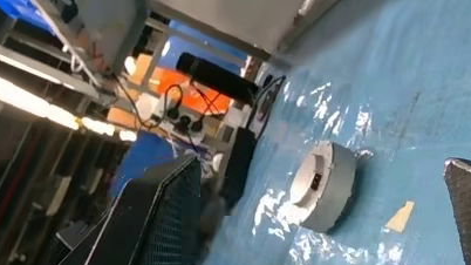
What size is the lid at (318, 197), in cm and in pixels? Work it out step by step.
True size ≈ 8.2 cm
Endpoints: (307, 228), (338, 145)
Size in the image = sqrt((338 - 307)^2 + (228 - 145)^2) = 89 px
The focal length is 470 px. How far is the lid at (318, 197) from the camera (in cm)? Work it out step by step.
Distance from the camera = focal length * true size / size in the image = 470 * 8.2 / 89 = 43.3 cm
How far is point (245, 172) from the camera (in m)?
0.941
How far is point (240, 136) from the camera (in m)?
0.984
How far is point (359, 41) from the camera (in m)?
0.614
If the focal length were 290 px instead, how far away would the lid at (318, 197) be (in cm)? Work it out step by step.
Distance from the camera = focal length * true size / size in the image = 290 * 8.2 / 89 = 26.7 cm
